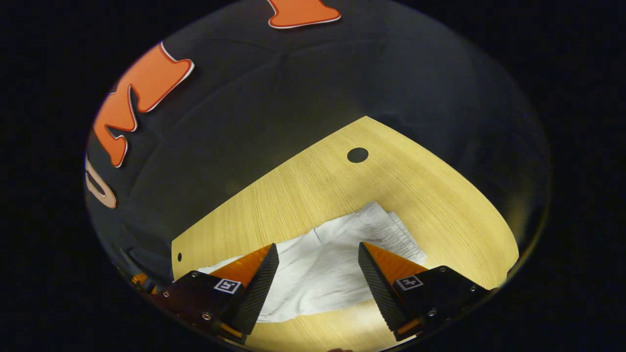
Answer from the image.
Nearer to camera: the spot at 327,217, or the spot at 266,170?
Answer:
spot at 327,217
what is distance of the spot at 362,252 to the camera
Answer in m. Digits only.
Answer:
0.125
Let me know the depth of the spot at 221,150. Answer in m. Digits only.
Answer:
0.336
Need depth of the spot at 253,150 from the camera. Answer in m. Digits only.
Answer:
0.394
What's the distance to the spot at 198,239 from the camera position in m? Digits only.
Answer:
0.427
